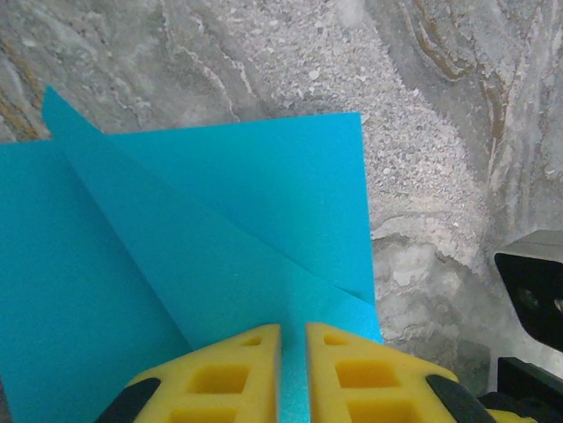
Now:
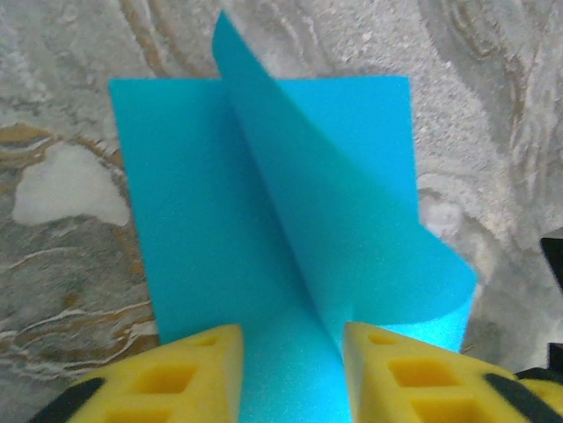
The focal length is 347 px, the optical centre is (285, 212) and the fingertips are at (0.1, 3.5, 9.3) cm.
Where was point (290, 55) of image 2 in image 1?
[217, 111]
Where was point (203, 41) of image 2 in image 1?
[99, 109]
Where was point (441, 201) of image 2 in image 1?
[409, 245]
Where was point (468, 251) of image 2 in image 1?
[441, 292]
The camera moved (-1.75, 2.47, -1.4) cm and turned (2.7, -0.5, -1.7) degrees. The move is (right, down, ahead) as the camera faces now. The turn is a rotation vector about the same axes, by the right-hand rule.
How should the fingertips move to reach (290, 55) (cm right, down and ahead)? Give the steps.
In image 1: (217, 111)
Lens distortion: small
Without the rotation = (217, 111) rotated by (-2.7, 0.5, 1.7) degrees = (224, 127)
Shift in y = 127 - 55 = 72 px
Pixels from centre = 127 - 212 = -85 px
Depth = (focal length * move down - pixels from centre * move ahead) / shift = (347 * 2.47 - (-85) * (-1.4)) / 72 = (857.09 - 119) / 72 = 738.09 / 72 = 10.3 cm
Right of the camera = (x - centre x) * depth / focal length = (290 - 285) * 10.3 / 347 = 0.1 cm
Down from the camera = (y - centre y) * depth / focal length = (55 - 212) * 10.3 / 347 = -4.7 cm
From the fingertips = (right, down, depth) - fingertips = (0.1, -4.7, 10.3) - (0.1, 3.5, 9.3) = (0.0, -8.2, 1.0) cm
Between the fingers? no
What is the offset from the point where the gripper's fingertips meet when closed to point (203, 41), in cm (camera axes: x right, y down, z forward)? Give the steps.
In image 1: (99, 109)
Lens distortion: small
Without the rotation = (99, 109) rotated by (-2.7, 0.5, 1.7) degrees = (108, 122)
Shift in x = 108 - 203 = -95 px
Pixels from centre = 108 - 285 = -177 px
Depth = (focal length * move right - pixels from centre * move ahead) / shift = (347 * (-1.75) - (-177) * (-1.4)) / (-95) = (-607.25 - 247.8) / (-95) = -855.05 / (-95) = 9.0 cm
Right of the camera = (x - centre x) * depth / focal length = (203 - 285) * 9.0 / 347 = -2.1 cm
Down from the camera = (y - centre y) * depth / focal length = (41 - 212) * 9.0 / 347 = -4.4 cm
From the fingertips = (right, down, depth) - fingertips = (-2.1, -4.4, 9.0) - (0.1, 3.5, 9.3) = (-2.2, -7.9, -0.3) cm
Between the fingers? no
